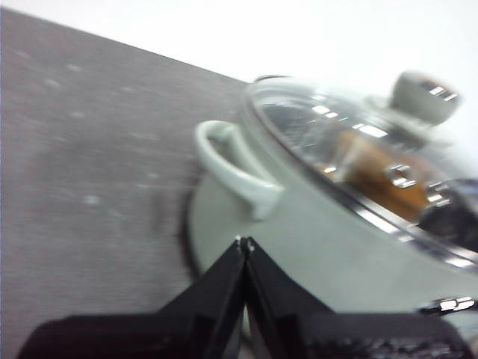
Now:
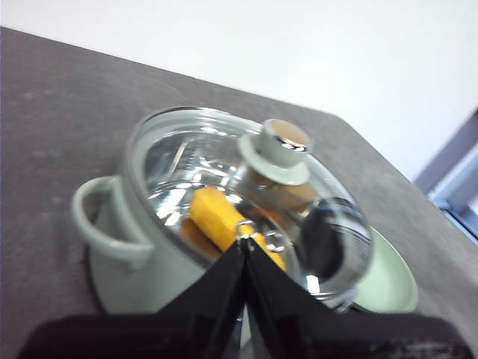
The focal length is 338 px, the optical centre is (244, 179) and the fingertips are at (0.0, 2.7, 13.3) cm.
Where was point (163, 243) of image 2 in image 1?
[298, 181]
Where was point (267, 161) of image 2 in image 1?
[407, 115]
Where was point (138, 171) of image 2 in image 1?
[262, 113]
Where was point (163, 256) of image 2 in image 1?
[296, 199]
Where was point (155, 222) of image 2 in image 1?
[290, 154]
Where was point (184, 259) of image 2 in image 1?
[324, 200]
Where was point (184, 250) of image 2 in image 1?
[325, 188]
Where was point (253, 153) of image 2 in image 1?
[388, 108]
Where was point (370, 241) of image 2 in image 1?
out of view
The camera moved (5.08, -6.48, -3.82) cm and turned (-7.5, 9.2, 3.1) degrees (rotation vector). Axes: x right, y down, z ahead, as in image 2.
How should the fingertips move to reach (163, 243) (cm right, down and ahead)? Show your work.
Same point in image 1: (298, 181)
Lens distortion: small
Without the rotation = (298, 181) rotated by (7.5, -9.2, -3.1) degrees = (242, 135)
Disparity in y = 135 - 243 = -108 px
Pixels from centre = 135 - 179 = -44 px
Depth = (focal length * move down - pixels from centre * move ahead) / disparity = (338 * (-6.48) - (-44) * (-3.82)) / (-108) = (-2190.24 - 168.08) / (-108) = -2358.32 / (-108) = 21.8 cm
Right of the camera = (x - centre x) * depth / focal length = (163 - 244) * 21.8 / 338 = -5.2 cm
Down from the camera = (y - centre y) * depth / focal length = (243 - 179) * 21.8 / 338 = 4.1 cm
Offset = (right, down, depth) - fingertips = (-5.2, 4.1, 21.8) - (0.0, 2.7, 13.3) = (-5.2, 1.4, 8.5) cm
Between the fingers? no
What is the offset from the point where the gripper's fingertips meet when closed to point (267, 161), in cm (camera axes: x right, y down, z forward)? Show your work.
Same point in image 1: (407, 115)
Lens distortion: small
Without the rotation = (407, 115) rotated by (7.5, -9.2, -3.1) degrees = (344, 66)
Disparity in y = 66 - 161 = -95 px
Pixels from centre = 66 - 179 = -113 px
Depth = (focal length * move down - pixels from centre * move ahead) / disparity = (338 * (-6.48) - (-113) * (-3.82)) / (-95) = (-2190.24 - 431.66) / (-95) = -2621.9 / (-95) = 27.6 cm
Right of the camera = (x - centre x) * depth / focal length = (267 - 244) * 27.6 / 338 = 1.9 cm
Down from the camera = (y - centre y) * depth / focal length = (161 - 179) * 27.6 / 338 = -1.5 cm
Offset = (right, down, depth) - fingertips = (1.9, -1.5, 27.6) - (0.0, 2.7, 13.3) = (1.9, -4.2, 14.3) cm
Between the fingers? no
